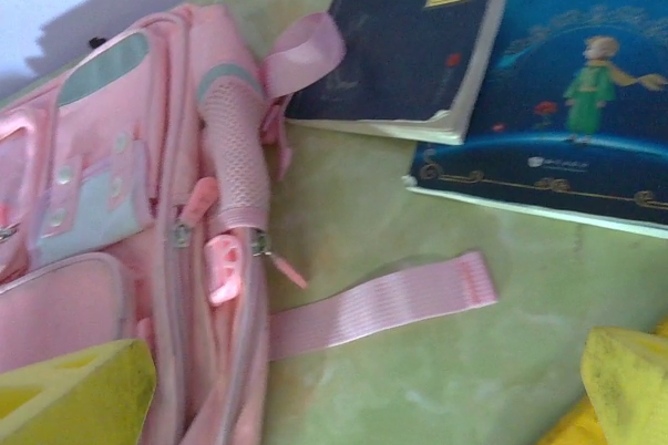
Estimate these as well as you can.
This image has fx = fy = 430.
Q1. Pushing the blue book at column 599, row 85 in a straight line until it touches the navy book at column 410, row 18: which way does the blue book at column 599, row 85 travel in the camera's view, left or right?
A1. left

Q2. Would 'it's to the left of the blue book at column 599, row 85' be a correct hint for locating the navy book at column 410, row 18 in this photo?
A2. yes

